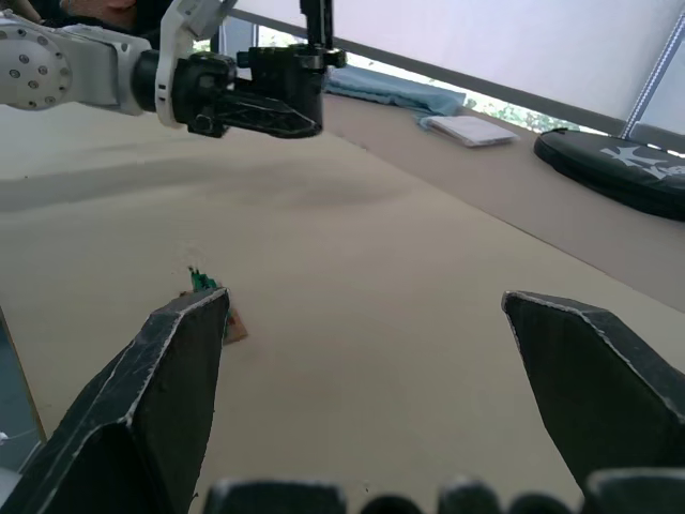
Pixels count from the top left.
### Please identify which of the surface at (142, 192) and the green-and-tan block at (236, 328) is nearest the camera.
the green-and-tan block at (236, 328)

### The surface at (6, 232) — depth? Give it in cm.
roughly 29.1 cm

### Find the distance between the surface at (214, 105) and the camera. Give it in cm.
roughly 34.3 cm

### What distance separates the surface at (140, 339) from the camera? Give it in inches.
roughly 2.8 in

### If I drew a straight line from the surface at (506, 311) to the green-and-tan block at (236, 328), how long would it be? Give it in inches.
roughly 6.9 in

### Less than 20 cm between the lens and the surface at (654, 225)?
no

